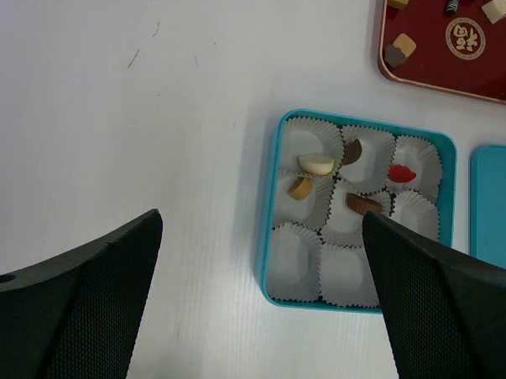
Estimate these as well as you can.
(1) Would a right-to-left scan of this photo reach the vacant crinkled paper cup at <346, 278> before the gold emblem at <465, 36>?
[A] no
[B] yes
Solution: A
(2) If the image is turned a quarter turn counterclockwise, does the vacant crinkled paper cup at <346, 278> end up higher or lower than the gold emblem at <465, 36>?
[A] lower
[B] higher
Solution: A
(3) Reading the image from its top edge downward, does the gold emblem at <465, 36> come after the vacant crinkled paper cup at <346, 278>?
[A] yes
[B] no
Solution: B
